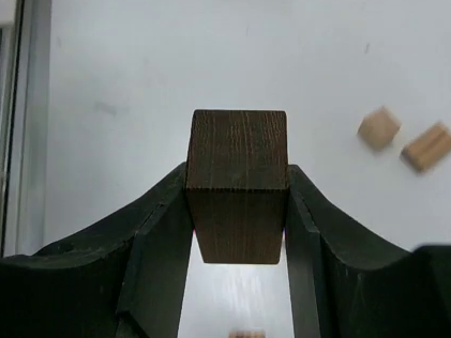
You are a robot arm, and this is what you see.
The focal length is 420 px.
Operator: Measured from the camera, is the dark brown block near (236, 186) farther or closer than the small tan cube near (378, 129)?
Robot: closer
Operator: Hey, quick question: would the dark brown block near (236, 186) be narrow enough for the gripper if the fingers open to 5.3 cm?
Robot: yes
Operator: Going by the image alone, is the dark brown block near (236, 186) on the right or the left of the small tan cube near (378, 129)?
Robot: left
